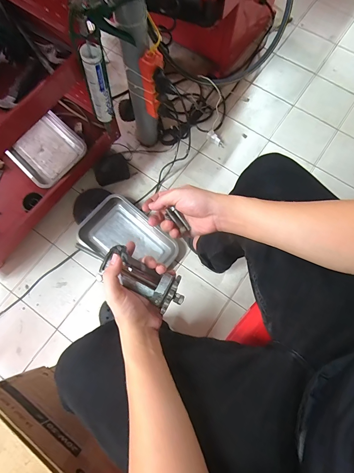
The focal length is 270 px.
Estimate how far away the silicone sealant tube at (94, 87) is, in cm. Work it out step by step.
Endpoints: (87, 41), (108, 123)
Real size ≈ 22.5 cm
Size in pixels = √((108 - 87)² + (123 - 41)²) = 85 px
Depth = focal length × real size / size in pixels = 270 × 22.5 / 85 = 71.5 cm
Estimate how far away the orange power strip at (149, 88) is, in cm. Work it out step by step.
Endpoints: (151, 49), (151, 116)
Real size ≈ 19.2 cm
Size in pixels = 116 - 49 = 67 px
Depth = focal length × real size / size in pixels = 270 × 19.2 / 67 = 77.4 cm
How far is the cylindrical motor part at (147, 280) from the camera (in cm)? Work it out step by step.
Endpoints: (106, 255), (182, 302)
Real size ≈ 12.7 cm
Size in pixels = √((182 - 106)² + (302 - 255)²) = 89 px
Depth = focal length × real size / size in pixels = 270 × 12.7 / 89 = 38.5 cm
